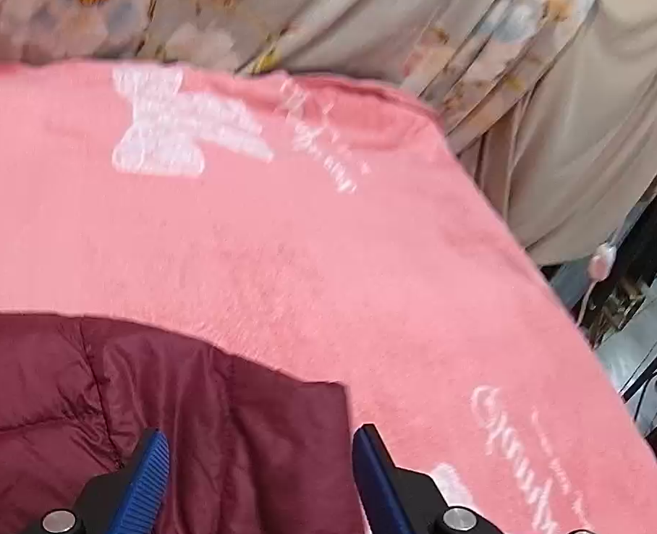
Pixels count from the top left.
The spot at [632, 217] appears at a camera distance of 98.9 centimetres.
The spot at [306, 237] appears at a camera distance of 47.5 centimetres.
The spot at [571, 485] appears at a camera distance of 37.1 centimetres.
The spot at [616, 216] appears at a camera distance of 93.2 centimetres.
The spot at [399, 417] appears at a camera distance of 34.6 centimetres.
The spot at [249, 139] appears at a camera distance of 58.4 centimetres.
The actual distance between the spot at [249, 139] and the spot at [306, 237] is close to 19.8 centimetres.
The distance between the lens and the spot at [566, 530] is 32.8 centimetres.
